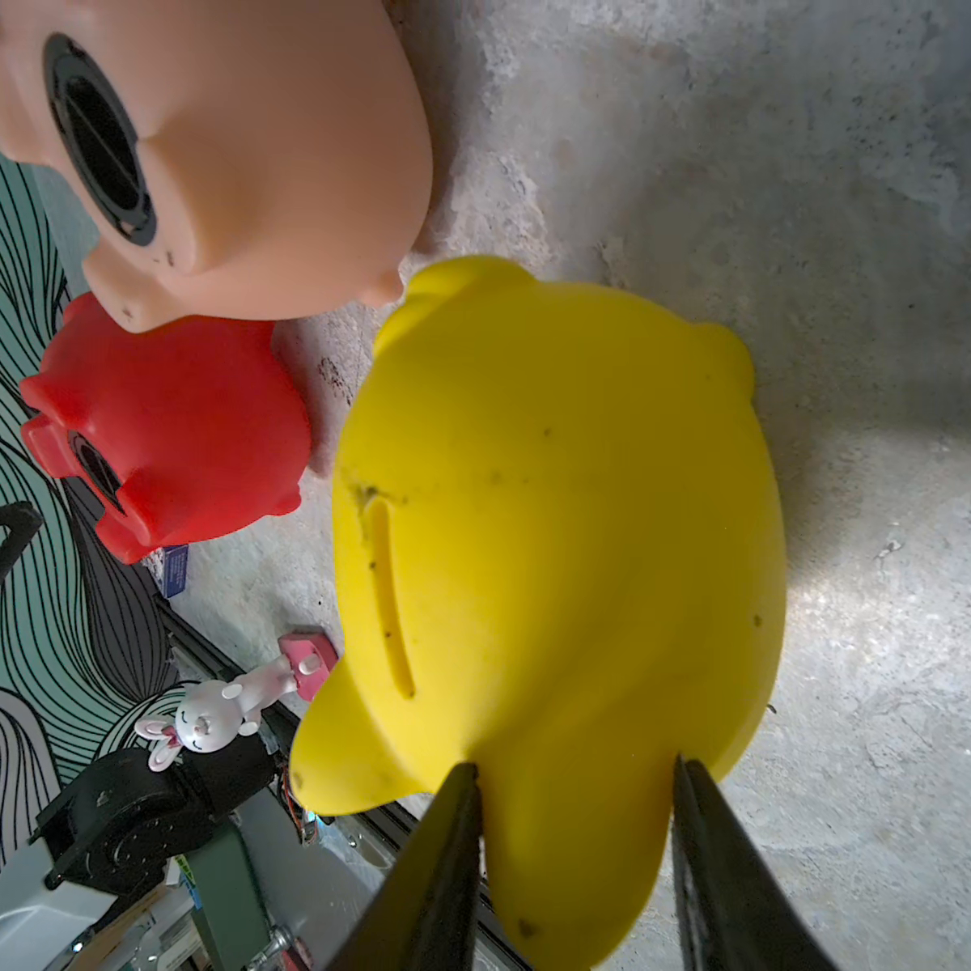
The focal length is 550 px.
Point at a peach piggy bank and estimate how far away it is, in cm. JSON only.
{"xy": [231, 126], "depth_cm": 12.6}
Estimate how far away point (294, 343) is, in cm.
28.3
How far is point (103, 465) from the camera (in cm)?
24.9
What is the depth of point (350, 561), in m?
0.102
